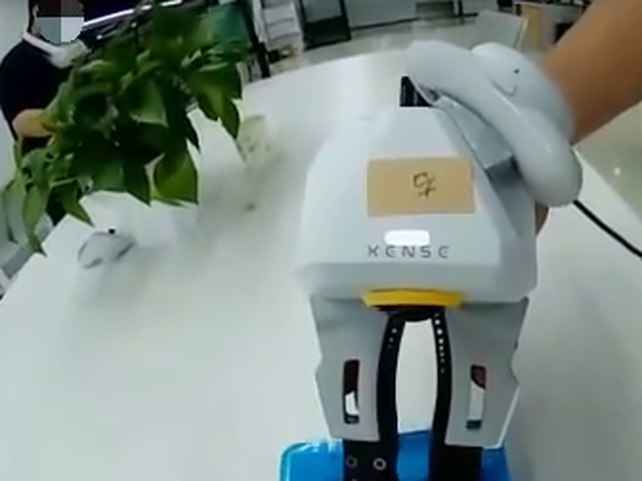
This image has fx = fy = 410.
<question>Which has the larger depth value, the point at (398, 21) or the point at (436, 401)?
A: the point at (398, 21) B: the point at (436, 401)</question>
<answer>A</answer>
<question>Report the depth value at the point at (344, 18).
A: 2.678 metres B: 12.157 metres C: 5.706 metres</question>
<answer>C</answer>
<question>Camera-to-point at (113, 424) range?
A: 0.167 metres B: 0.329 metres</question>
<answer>B</answer>
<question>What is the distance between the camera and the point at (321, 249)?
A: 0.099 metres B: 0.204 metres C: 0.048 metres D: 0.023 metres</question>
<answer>A</answer>
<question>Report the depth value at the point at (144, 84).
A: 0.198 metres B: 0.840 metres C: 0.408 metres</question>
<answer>C</answer>
